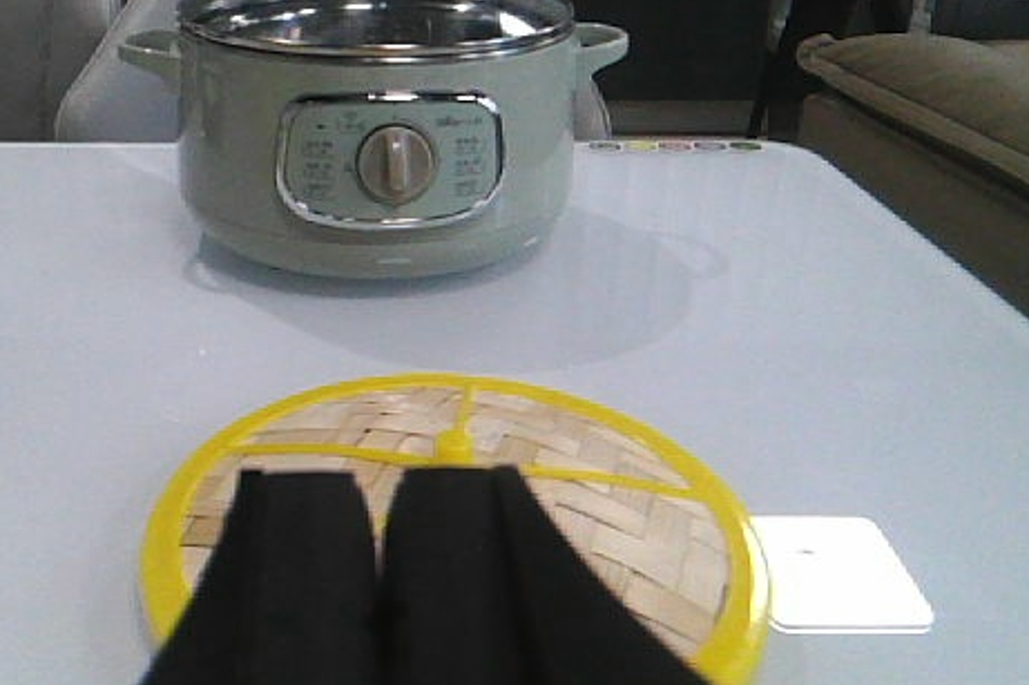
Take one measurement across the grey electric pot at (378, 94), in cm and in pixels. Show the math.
Physical size ≈ 25.2 cm
Edges: (181, 6), (559, 212)
Apparent size = √((559 − 181)² + (212 − 6)²) = 430 px
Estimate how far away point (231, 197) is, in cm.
60.9
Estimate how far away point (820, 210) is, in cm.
75.0
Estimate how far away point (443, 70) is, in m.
0.564
